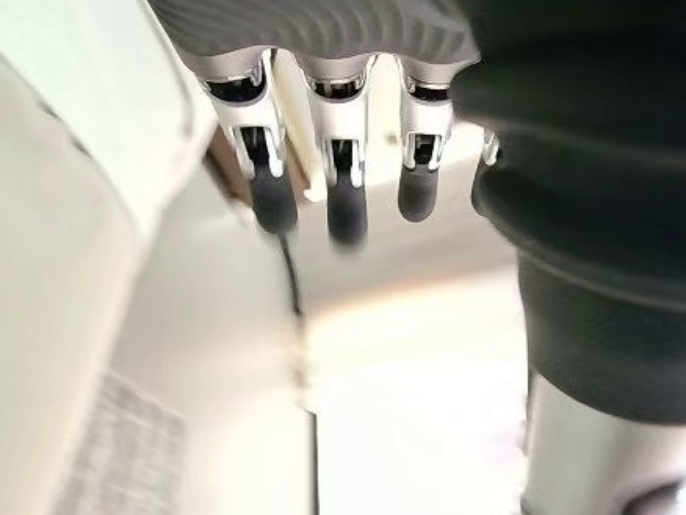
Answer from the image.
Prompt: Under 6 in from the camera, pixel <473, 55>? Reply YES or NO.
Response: YES.

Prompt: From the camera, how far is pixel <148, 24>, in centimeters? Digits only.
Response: 79.5

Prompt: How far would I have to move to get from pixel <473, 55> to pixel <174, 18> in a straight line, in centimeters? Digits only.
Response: 5.8

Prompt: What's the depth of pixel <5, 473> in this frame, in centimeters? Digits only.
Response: 37.2

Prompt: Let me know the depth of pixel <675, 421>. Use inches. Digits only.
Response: 3.2

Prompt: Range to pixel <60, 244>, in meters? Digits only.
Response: 0.484

